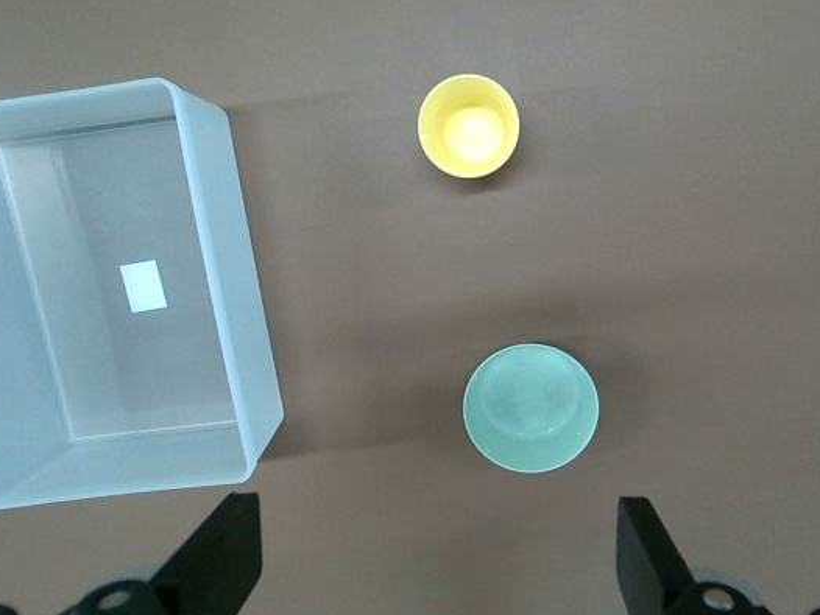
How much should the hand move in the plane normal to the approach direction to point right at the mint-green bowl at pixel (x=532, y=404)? Right by 59 mm and down by 94 mm
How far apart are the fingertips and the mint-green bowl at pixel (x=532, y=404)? Approx. 421 mm
